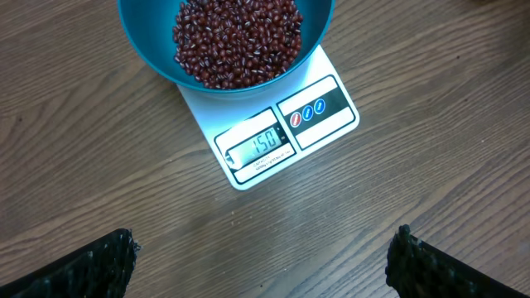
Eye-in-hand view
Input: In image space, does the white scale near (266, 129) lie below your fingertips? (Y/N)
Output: N.
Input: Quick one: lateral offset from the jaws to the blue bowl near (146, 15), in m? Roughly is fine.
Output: Looks like 0.10 m left.
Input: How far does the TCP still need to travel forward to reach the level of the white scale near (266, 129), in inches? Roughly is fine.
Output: The white scale near (266, 129) is 7 in ahead.
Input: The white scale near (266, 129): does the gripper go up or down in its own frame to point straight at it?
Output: Move the gripper down.
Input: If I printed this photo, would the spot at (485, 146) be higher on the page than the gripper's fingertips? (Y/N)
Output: Y.
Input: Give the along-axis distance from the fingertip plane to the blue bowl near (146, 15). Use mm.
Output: About 185 mm.
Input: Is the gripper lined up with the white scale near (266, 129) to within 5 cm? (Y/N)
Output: Y.
